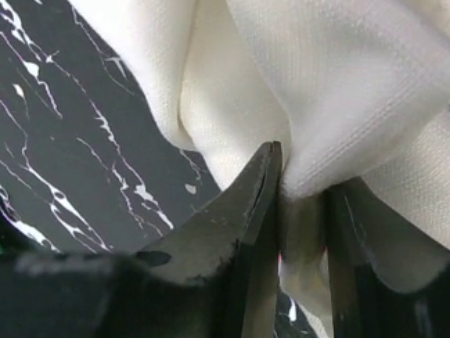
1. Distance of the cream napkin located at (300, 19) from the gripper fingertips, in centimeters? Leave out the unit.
4.8
